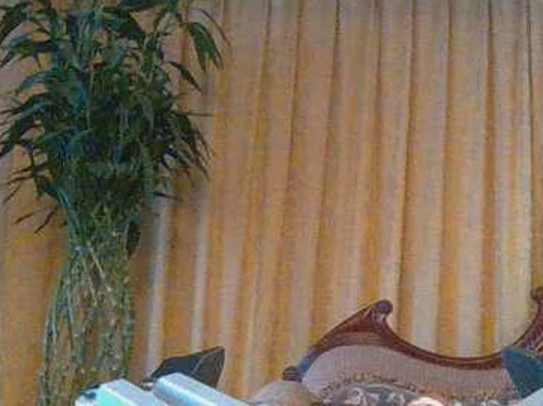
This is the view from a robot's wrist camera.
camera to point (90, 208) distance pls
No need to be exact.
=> 2.1 m from the camera.
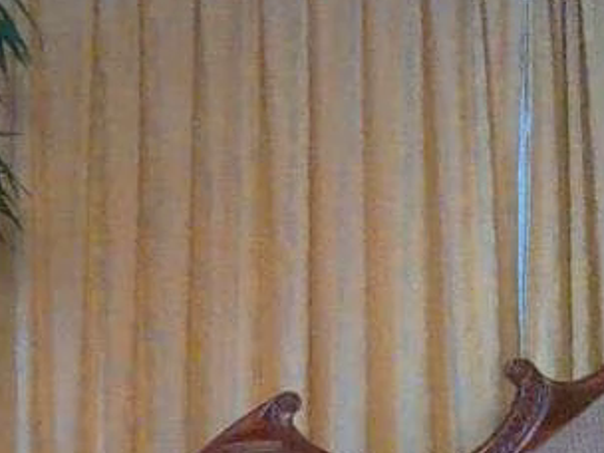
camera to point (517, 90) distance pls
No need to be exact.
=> 2.5 m from the camera.
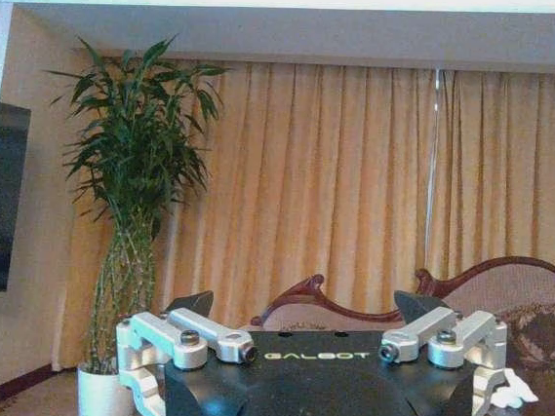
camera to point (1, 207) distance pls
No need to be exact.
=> 1.9 m from the camera.
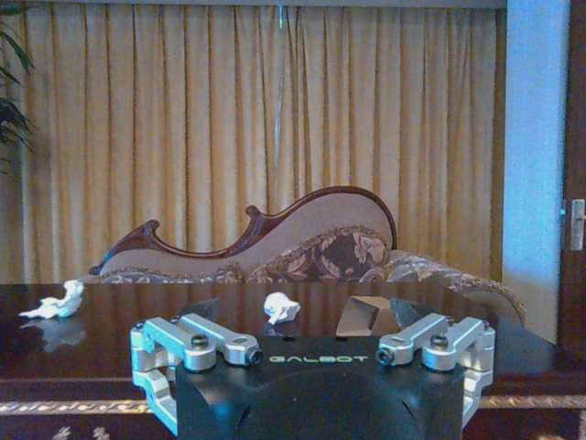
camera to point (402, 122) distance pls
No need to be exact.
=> 2.5 m from the camera.
